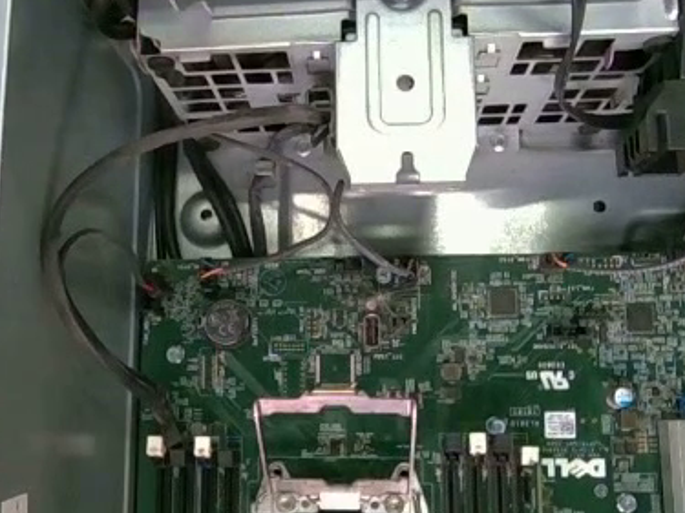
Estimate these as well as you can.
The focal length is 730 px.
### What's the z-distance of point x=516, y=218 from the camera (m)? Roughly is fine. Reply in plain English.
Point x=516, y=218 is at a depth of 0.35 metres.

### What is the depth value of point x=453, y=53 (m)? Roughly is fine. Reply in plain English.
The range from the camera to point x=453, y=53 is 0.26 metres.

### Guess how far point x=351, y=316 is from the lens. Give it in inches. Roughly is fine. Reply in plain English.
Point x=351, y=316 lies at roughly 13 inches from the camera.

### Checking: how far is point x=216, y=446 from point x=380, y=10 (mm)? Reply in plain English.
Point x=216, y=446 and point x=380, y=10 sit about 190 millimetres from each other.

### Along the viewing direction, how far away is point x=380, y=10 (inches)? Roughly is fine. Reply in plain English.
Point x=380, y=10 appears at a camera distance of 10 inches.

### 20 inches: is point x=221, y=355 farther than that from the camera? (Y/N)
N

